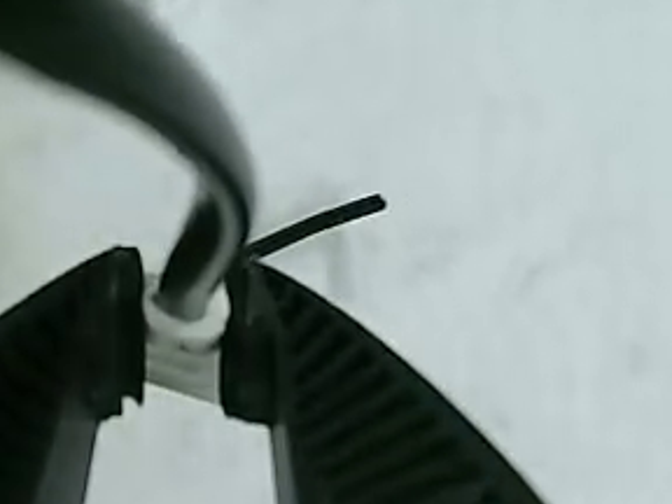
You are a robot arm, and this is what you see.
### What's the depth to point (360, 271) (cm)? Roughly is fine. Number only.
24

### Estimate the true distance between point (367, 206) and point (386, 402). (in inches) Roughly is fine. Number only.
5

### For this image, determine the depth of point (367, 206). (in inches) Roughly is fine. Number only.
10

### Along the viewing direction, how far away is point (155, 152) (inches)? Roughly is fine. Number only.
9

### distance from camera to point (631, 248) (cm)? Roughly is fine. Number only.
26

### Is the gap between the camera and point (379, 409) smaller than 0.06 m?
No.

